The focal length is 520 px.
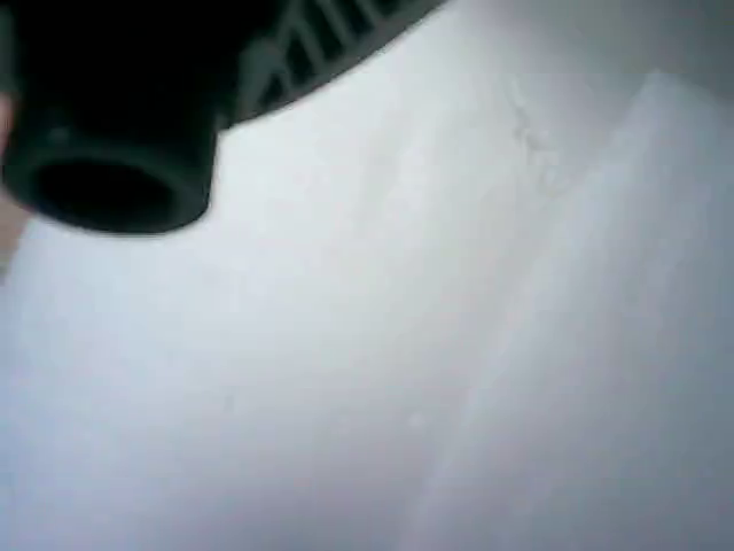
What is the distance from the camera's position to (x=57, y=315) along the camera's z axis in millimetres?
211

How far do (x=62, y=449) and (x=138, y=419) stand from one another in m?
0.033

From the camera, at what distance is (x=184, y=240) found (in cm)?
21.4

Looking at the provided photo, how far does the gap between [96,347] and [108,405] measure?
0.084 feet

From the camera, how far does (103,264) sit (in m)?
0.211

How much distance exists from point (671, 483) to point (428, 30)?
25.1 centimetres

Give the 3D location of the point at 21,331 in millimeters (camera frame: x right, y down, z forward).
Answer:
(-145, 22, 210)

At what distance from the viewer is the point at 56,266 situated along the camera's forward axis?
0.685 ft

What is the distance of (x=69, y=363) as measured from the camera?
21.4 centimetres

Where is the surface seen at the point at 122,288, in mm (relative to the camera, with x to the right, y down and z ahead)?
(-106, 5, 214)

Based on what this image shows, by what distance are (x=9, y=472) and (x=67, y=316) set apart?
71mm

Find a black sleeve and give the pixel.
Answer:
(116, 161)

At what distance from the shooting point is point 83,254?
0.688 ft

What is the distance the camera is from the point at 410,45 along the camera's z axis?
21.8cm

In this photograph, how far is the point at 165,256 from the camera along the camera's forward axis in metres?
0.214
